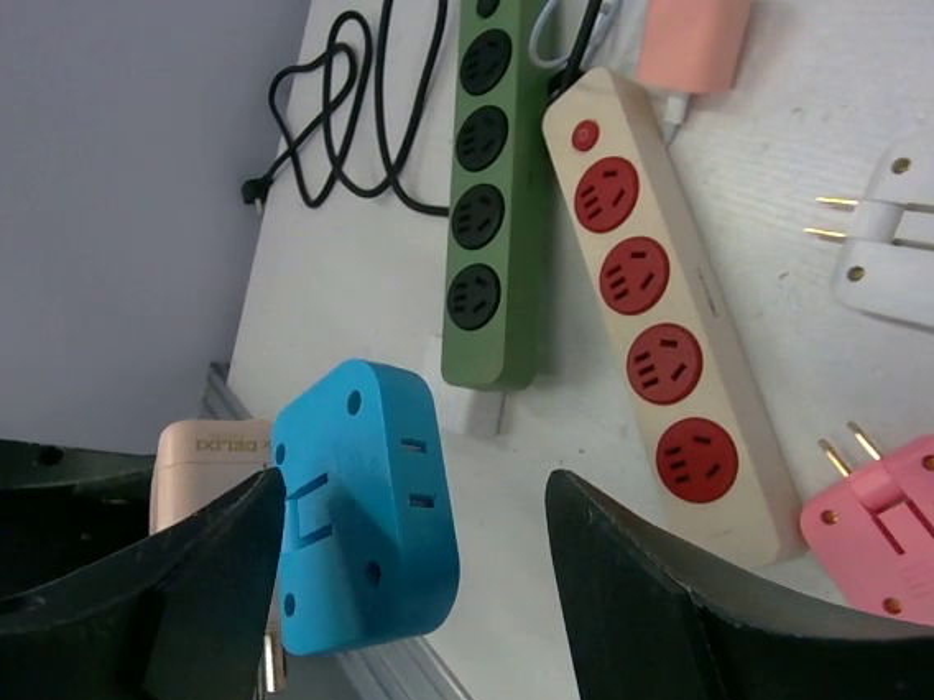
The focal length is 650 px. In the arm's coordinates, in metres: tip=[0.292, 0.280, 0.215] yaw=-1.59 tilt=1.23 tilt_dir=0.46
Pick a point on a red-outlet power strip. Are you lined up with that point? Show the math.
Red-outlet power strip: at (730, 500)
Where the gripper would land, going straight down: (414, 482)
Error right in the image ≈ -0.013 m (as if seen from straight overhead; perspective puts the point's pixel right of the landing spot)
Error up in the image ≈ -0.008 m
Image right, in the arm's axes = (cos(yaw), sin(yaw)) = (cos(-1.59), sin(-1.59)) = (-0.019, -1.000)
Image up, in the arm's axes = (-sin(yaw), cos(yaw)) = (1.000, -0.019)
Move = error right * image right + error up * image up = -0.013 * (-0.019, -1.000) + (-0.008) * (1.000, -0.019) = (-0.008, 0.013) m
New position = tip + move = (0.292, 0.280) + (-0.008, 0.013) = (0.284, 0.293) m
Distance to move = sqrt((-0.008)^2 + 0.013^2) = 0.015 m
Lined up (within 0.02 m)? 0.015 < 0.02, so yes
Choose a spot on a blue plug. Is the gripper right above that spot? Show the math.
Blue plug: at (369, 554)
Where the gripper would land, going straight down: (414, 482)
Error right in the image ≈ 0.002 m
Error up in the image ≈ -0.015 m
Image right, in the arm's axes = (cos(yaw), sin(yaw)) = (cos(-1.59), sin(-1.59)) = (-0.019, -1.000)
Image up, in the arm's axes = (-sin(yaw), cos(yaw)) = (1.000, -0.019)
Move = error right * image right + error up * image up = 0.002 * (-0.019, -1.000) + (-0.015) * (1.000, -0.019) = (-0.015, -0.002) m
New position = tip + move = (0.292, 0.280) + (-0.015, -0.002) = (0.277, 0.278) m
Distance to move = sqrt((-0.015)^2 + (-0.002)^2) = 0.015 m
Lined up (within 0.02 m)? 0.015 < 0.02, so yes
